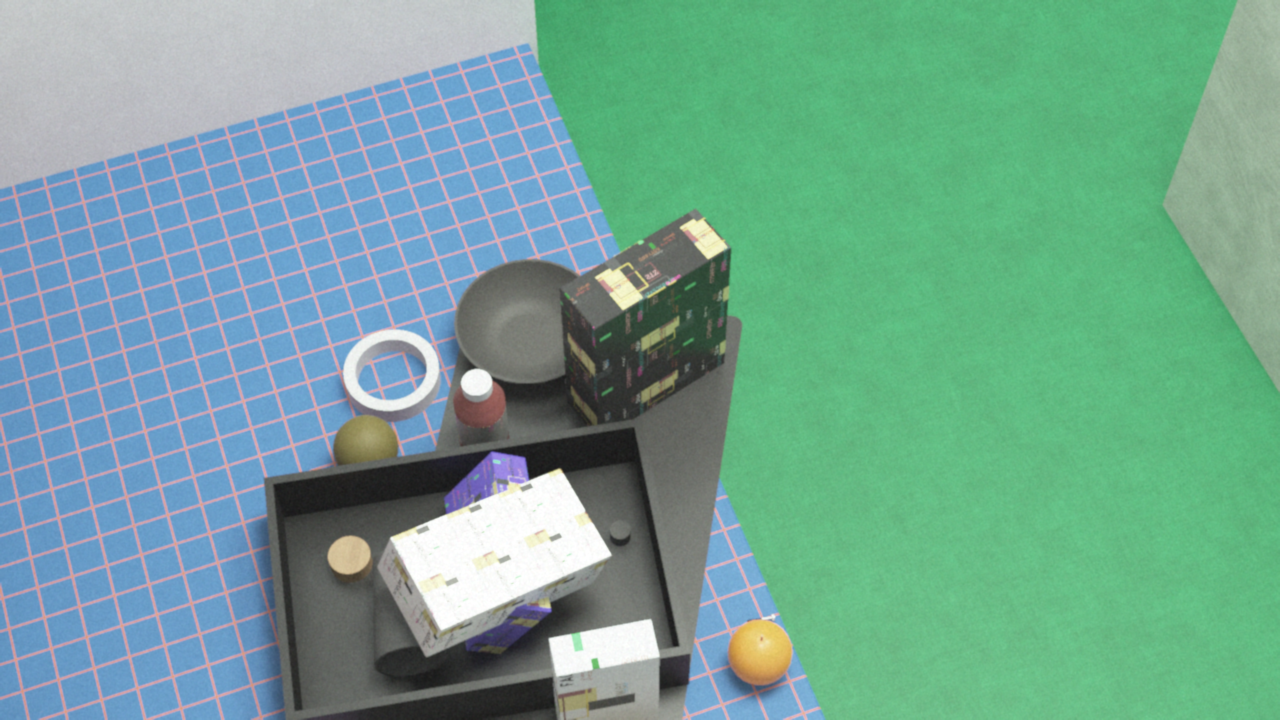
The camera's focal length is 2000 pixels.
How far does the box at (646, 321) lie from the point of view of this shot, in m?
1.96 m, roughly.
closest to cam between the cap at (620, 533) and pixel (749, 351)?
Going with the cap at (620, 533).
Kindly provide the distance between the cap at (620, 533) and the box at (646, 321). In m, please.
Best guess: 0.22 m.
How far is pixel (823, 482) from the bottle at (480, 410), in m?
Best guess: 1.18 m.
is the bottle at (480, 410) more distant from the lens than pixel (1174, 314)
no
Which of these two is further from the camera: pixel (823, 482), pixel (666, 687)?
That would be pixel (823, 482).
Which would the camera see as farther away: pixel (168, 214) or pixel (941, 705)?
Pixel (941, 705) sits farther back.
